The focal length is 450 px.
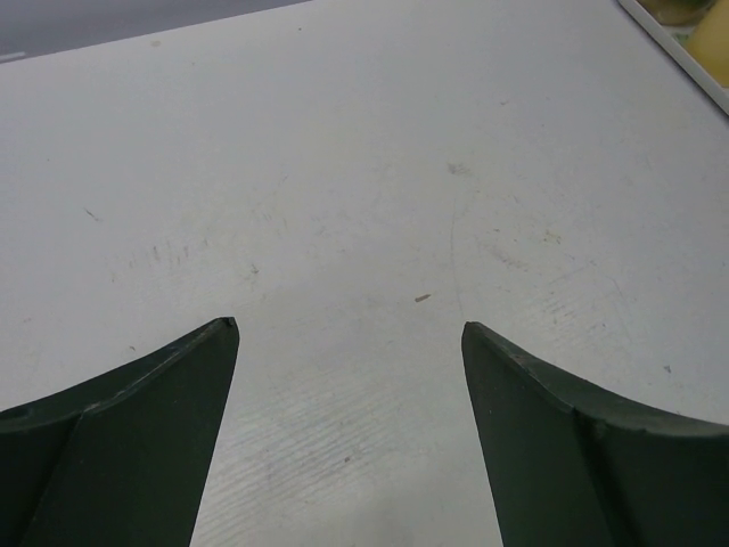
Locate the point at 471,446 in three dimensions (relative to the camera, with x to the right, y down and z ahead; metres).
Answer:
(0.070, 0.107, 0.285)

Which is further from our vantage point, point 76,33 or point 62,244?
point 76,33

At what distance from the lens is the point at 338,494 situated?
0.266 metres

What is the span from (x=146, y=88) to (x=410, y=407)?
355 mm

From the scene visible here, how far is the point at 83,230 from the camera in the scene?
12.94 inches

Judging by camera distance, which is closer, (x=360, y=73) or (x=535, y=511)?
(x=535, y=511)

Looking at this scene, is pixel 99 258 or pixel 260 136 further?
pixel 260 136

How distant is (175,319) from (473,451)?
21.5 centimetres

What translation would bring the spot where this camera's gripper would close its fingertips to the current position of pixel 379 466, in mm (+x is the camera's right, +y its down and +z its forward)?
(16, 99, 126)

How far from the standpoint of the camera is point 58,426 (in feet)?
0.215

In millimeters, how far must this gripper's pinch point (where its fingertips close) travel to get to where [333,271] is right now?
185

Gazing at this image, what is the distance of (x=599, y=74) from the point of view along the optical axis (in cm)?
46.4

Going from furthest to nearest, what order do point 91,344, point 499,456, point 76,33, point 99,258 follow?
point 76,33 > point 99,258 > point 91,344 > point 499,456

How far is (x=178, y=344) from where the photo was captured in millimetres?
117

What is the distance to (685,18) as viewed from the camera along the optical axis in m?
0.492

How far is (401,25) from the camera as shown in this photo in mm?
470

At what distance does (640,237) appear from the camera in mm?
373

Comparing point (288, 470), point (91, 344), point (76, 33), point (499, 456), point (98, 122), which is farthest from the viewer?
point (76, 33)

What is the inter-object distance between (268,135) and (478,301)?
0.225 m

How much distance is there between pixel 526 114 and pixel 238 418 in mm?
370

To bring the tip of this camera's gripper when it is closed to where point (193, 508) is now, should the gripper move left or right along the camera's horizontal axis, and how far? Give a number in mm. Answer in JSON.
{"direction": "left", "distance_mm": 39}

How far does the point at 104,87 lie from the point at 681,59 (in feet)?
1.905

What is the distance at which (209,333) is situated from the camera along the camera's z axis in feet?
0.418

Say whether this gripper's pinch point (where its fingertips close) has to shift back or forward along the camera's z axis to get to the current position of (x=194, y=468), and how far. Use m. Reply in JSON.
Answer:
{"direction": "back", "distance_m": 0.034}

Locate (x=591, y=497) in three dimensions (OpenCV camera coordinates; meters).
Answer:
(0.033, 0.032, 0.064)

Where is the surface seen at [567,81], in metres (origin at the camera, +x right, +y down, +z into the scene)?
(0.211, -0.202, 0.455)

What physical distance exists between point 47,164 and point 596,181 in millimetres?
461
